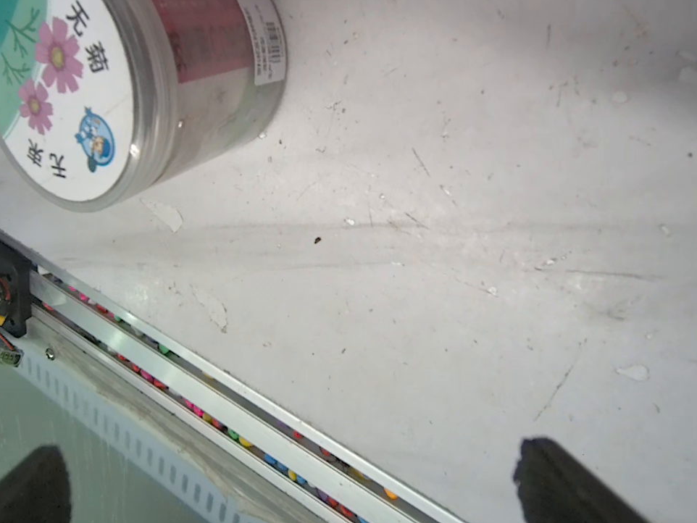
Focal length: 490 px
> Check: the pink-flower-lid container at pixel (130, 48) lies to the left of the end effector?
yes
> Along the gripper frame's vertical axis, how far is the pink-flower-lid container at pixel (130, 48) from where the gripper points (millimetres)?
59 millimetres up
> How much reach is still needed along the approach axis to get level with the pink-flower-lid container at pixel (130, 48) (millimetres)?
80 millimetres
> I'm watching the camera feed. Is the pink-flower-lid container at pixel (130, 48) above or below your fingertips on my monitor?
above
